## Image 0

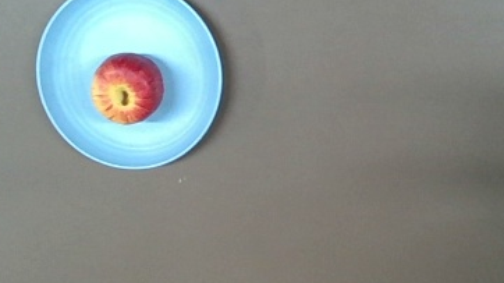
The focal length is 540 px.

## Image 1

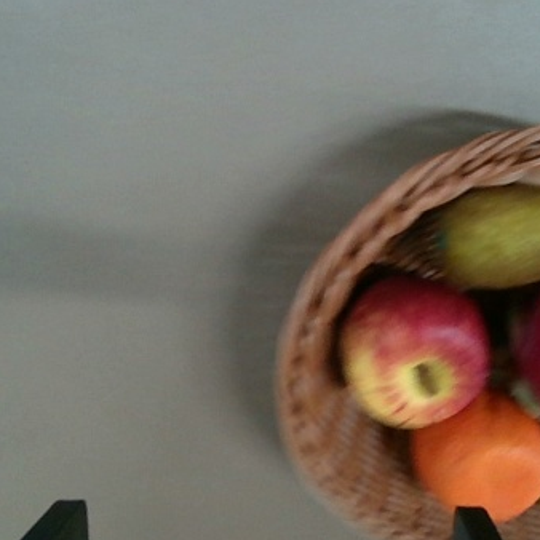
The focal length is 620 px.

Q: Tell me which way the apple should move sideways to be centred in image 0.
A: right
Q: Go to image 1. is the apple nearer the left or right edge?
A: right
